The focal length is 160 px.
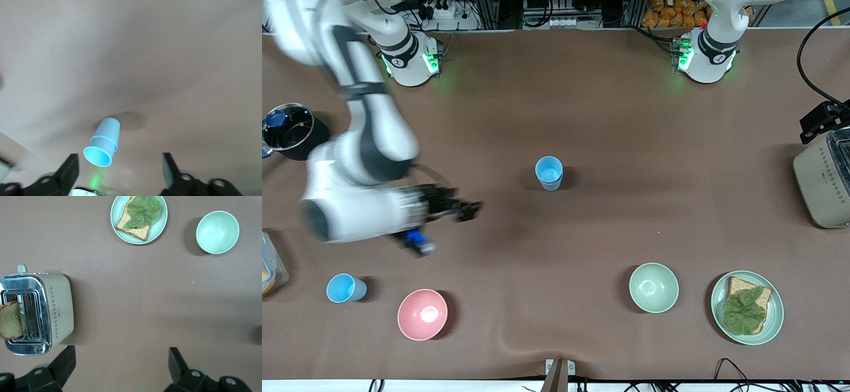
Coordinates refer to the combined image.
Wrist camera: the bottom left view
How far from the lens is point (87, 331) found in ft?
2.132

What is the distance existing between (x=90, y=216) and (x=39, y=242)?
8.93 inches

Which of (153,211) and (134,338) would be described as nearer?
(153,211)

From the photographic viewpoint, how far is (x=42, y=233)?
60.9 centimetres

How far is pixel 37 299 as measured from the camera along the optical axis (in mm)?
461

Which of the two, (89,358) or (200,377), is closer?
(200,377)

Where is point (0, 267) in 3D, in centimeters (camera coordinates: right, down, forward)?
(-53.3, -11.6, 63.9)

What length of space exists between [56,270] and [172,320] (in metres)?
0.497

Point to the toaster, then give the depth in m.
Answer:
[39,313], 0.470 m

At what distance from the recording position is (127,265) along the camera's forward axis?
1.974 feet

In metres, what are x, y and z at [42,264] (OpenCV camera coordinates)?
(-0.357, -0.123, 0.626)

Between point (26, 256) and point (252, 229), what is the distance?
33.56 inches

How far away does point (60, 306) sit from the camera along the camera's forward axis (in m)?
0.535

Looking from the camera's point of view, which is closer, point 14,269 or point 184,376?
point 184,376

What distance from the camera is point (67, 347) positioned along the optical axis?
0.474 feet

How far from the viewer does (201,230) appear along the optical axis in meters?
0.550

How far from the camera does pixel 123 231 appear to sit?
57.4 centimetres

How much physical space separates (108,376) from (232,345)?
0.517 m
